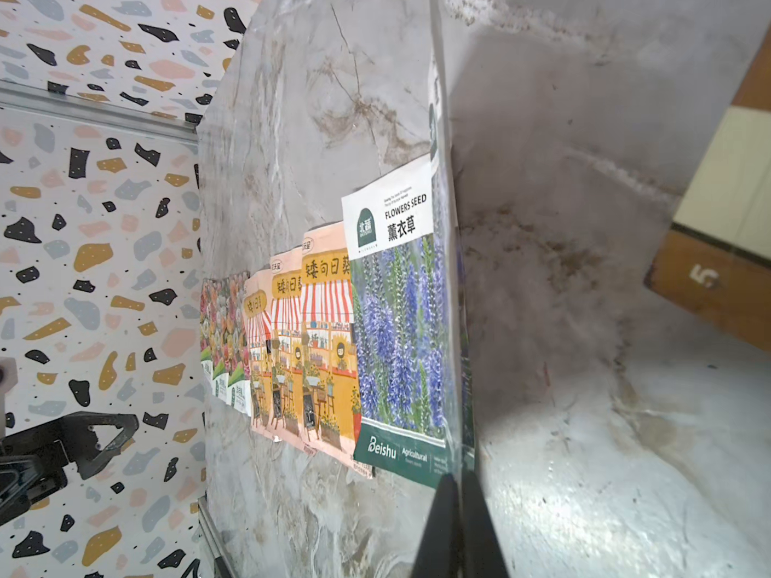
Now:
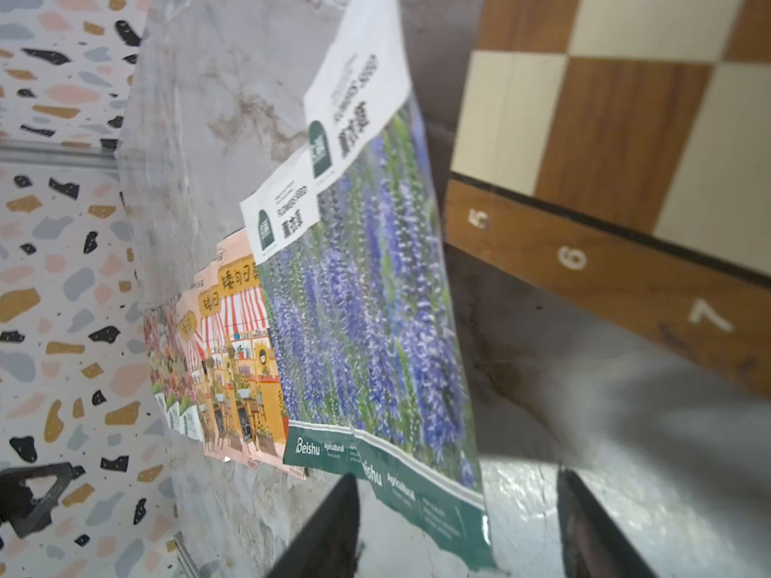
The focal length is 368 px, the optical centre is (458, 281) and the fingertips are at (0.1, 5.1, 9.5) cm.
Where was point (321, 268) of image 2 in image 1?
[430, 278]
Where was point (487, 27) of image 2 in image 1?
[754, 85]
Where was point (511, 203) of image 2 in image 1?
[760, 270]
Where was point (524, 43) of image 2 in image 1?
out of view
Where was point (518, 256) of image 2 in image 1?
[759, 325]
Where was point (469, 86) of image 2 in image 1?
[715, 140]
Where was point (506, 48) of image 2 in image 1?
out of view
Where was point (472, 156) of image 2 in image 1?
[708, 212]
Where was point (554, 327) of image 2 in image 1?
[732, 390]
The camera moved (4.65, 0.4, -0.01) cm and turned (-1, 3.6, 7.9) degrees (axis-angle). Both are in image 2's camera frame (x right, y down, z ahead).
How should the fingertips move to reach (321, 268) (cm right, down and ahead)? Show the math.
Same point in image 1: (430, 278)
Lens distortion: small
Corrected for the turn = (430, 278) rotated by (1, -3.6, -7.9) degrees = (406, 277)
Disparity in x = 406 - 321 = 85 px
Pixels from centre = 406 - 458 = -52 px
Depth = (focal length * move right - pixels from centre * move ahead) / disparity = (368 * 4.65 - (-52) * (-0.01)) / 85 = (1711.2 - 0.52) / 85 = 1710.68 / 85 = 20.1 cm
Right of the camera = (x - centre x) * depth / focal length = (321 - 458) * 20.1 / 368 = -7.5 cm
Down from the camera = (y - centre y) * depth / focal length = (268 - 281) * 20.1 / 368 = -0.7 cm
Offset = (right, down, depth) - fingertips = (-7.5, -0.7, 20.1) - (0.1, 5.1, 9.5) = (-7.6, -5.8, 10.6) cm
Would closing now pinch that exact spot? no
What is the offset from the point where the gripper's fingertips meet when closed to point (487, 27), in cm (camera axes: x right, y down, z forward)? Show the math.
Same point in image 1: (754, 85)
Lens distortion: small
Corrected for the turn = (754, 85) rotated by (1, -3.6, -7.9) degrees = (692, 50)
Disparity in x = 692 - 487 = 205 px
Pixels from centre = 692 - 458 = 234 px
Depth = (focal length * move right - pixels from centre * move ahead) / disparity = (368 * 4.65 - 234 * (-0.01)) / 205 = (1711.2 - (-2.34)) / 205 = 1713.54 / 205 = 8.4 cm
Right of the camera: about 0.7 cm
Down from the camera: about -5.4 cm
Offset = (right, down, depth) - fingertips = (0.7, -5.4, 8.4) - (0.1, 5.1, 9.5) = (0.6, -10.5, -1.1) cm
Would closing now pinch that exact spot? no
